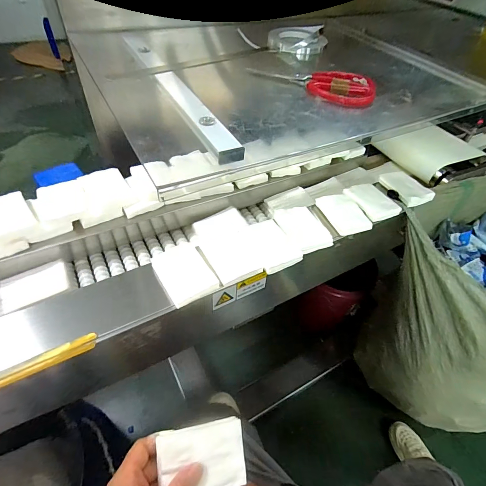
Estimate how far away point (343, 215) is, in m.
0.602
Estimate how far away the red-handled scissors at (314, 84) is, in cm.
46.6
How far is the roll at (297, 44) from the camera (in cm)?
58.8
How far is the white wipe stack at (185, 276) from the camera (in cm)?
49.1
